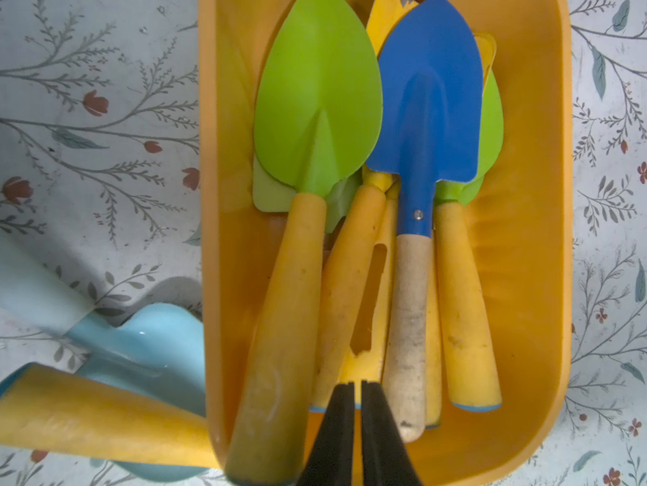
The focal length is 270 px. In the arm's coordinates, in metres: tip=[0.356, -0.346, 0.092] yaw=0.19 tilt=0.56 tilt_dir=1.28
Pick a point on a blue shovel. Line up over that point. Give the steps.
Blue shovel: at (425, 149)
Where the gripper would land: (336, 364)
Error right in the image ≈ 0.048 m
Error up in the image ≈ 0.097 m
Image right, in the arm's axes = (cos(yaw), sin(yaw)) = (cos(0.19), sin(0.19)) = (0.982, 0.189)
Image up, in the arm's axes = (-sin(yaw), cos(yaw)) = (-0.189, 0.982)
Move = error right * image right + error up * image up = 0.048 * (0.982, 0.189) + 0.097 * (-0.189, 0.982) = (0.029, 0.104) m
Target = tip + move = (0.356, -0.346) + (0.029, 0.104) = (0.385, -0.242) m
Distance to move = sqrt(0.029^2 + 0.104^2) = 0.108 m
Lined up before the move (within 0.02 m)? 0.108 >= 0.02, so no
